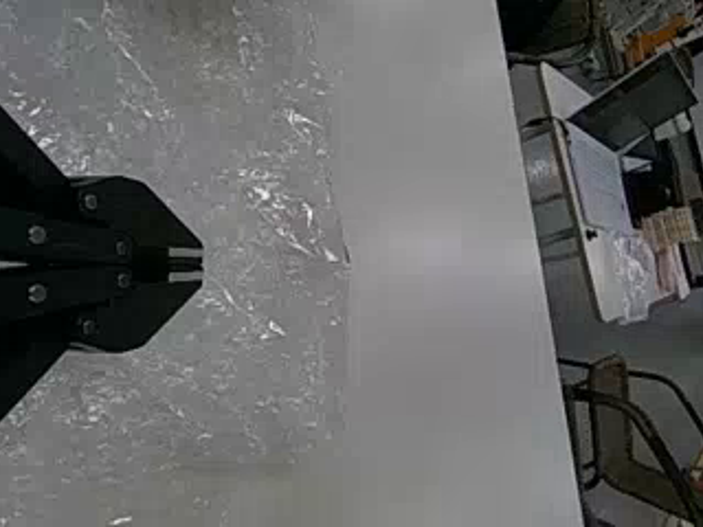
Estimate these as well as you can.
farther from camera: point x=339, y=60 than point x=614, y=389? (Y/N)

N

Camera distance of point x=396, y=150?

39.0 cm

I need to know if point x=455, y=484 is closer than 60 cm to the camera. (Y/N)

Y

